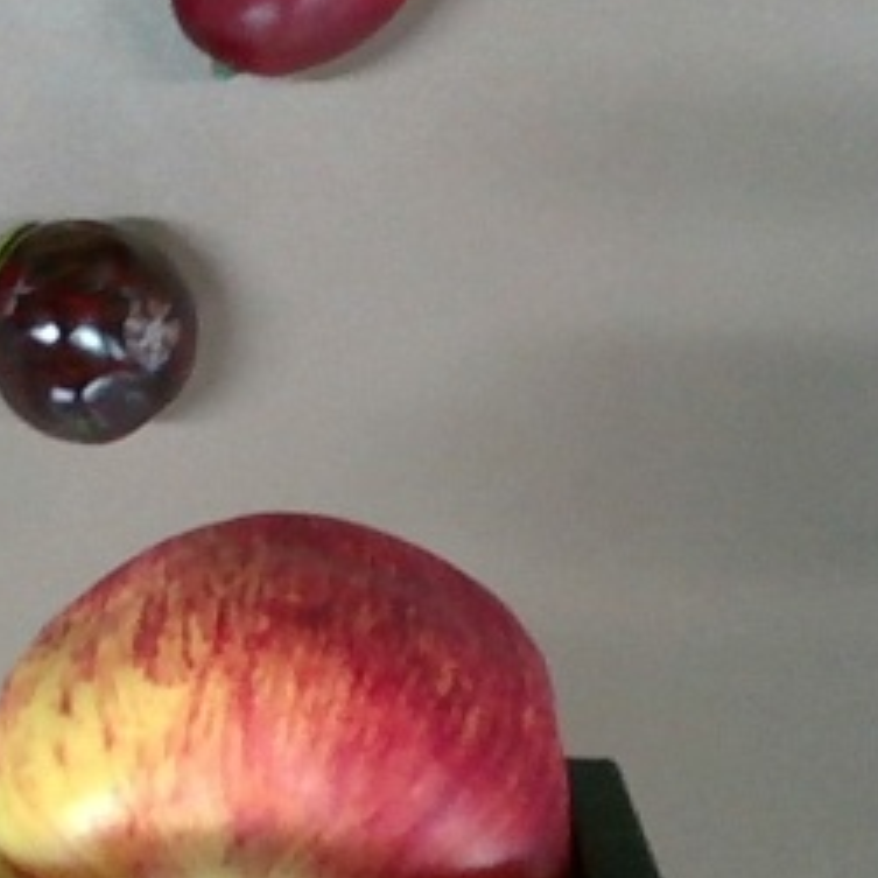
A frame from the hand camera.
<question>Poking the dark fruit near x=82, y=313 so it drifts away from the apple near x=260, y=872: right or left side, as the camera sees it?</question>
<answer>right</answer>
<question>From the camera's view, which side of the apple should you push, left or right, to slide it away from the dark fruit near x=82, y=313?</question>
<answer>left</answer>
<question>If pixels are streamed from the bottom row upward, does the dark fruit near x=82, y=313 arrive before the apple?</question>
<answer>no</answer>
<question>If both were identical tools, which would look smaller to this wrist camera, the apple or the dark fruit near x=82, y=313?</question>
<answer>the dark fruit</answer>
